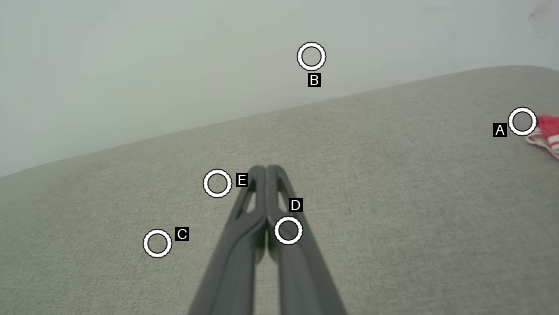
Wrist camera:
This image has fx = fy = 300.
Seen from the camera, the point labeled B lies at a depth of 61.9 cm.
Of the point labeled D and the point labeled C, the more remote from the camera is the point labeled C.
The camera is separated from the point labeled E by 33.1 cm.
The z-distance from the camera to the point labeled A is 31.3 cm.
